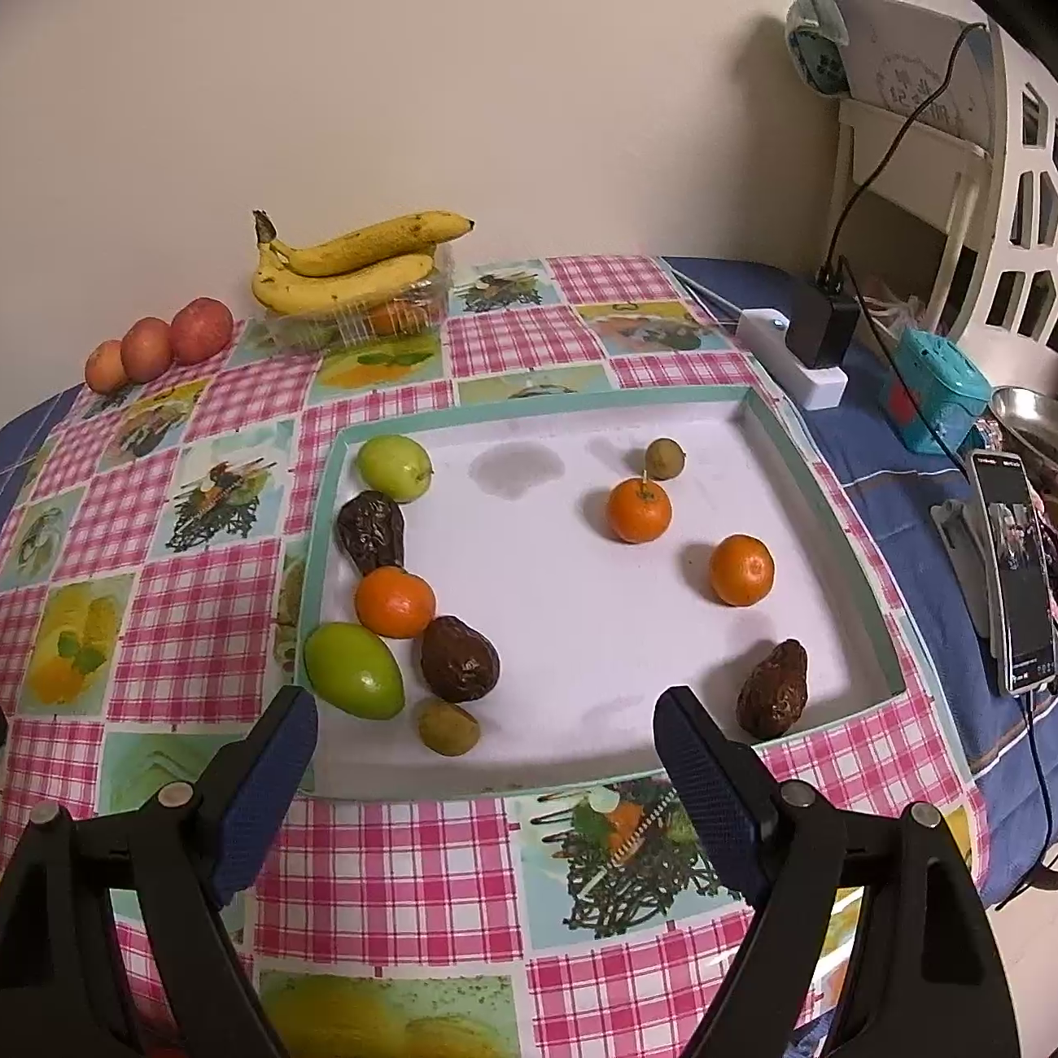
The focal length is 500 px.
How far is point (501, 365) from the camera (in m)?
0.371
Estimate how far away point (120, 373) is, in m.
0.469
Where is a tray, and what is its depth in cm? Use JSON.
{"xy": [595, 622], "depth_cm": 24.6}
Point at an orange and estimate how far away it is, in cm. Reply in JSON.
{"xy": [391, 601], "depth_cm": 23.1}
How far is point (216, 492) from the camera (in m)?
0.340
